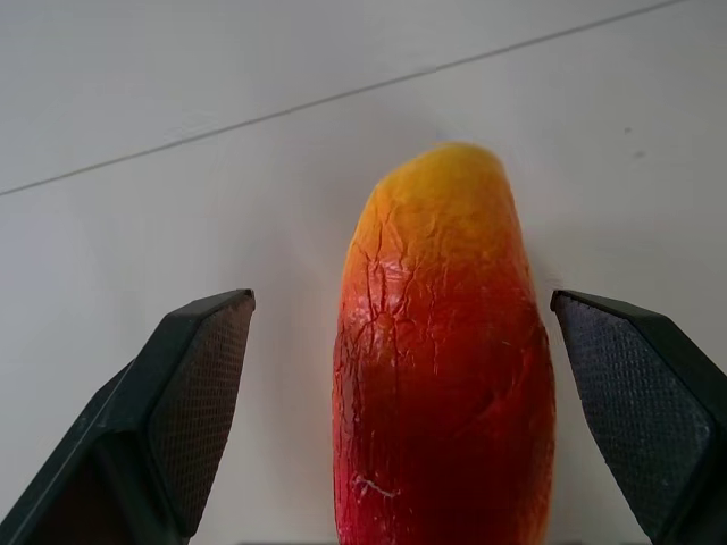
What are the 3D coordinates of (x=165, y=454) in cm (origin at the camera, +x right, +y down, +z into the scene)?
(-2.8, 2.5, 6.2)

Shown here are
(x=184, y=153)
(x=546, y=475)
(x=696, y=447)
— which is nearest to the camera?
(x=696, y=447)

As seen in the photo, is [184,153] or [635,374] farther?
[184,153]

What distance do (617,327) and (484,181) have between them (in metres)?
0.046

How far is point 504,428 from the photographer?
80mm

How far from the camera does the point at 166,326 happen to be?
0.246ft

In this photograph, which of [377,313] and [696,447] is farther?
[377,313]

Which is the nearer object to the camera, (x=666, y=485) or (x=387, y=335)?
(x=666, y=485)

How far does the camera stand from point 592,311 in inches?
3.29

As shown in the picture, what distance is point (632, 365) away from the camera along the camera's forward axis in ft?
0.241

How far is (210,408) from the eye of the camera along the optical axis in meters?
0.076

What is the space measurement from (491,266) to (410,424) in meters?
0.036

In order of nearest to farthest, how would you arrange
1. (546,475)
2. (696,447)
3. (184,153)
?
(696,447) → (546,475) → (184,153)

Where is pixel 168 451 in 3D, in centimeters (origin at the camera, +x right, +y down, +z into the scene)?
(-2.8, 2.5, 6.3)

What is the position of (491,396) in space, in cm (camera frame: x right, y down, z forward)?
(2.3, 2.2, 8.1)

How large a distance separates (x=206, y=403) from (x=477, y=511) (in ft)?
0.162

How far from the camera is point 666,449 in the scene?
0.214 feet

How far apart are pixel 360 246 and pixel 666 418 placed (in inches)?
2.66

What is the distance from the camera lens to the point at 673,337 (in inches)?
2.81

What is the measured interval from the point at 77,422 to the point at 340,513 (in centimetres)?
5.2

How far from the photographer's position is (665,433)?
65 mm

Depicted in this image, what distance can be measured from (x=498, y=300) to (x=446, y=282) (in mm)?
11

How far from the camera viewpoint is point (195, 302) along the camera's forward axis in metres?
0.090
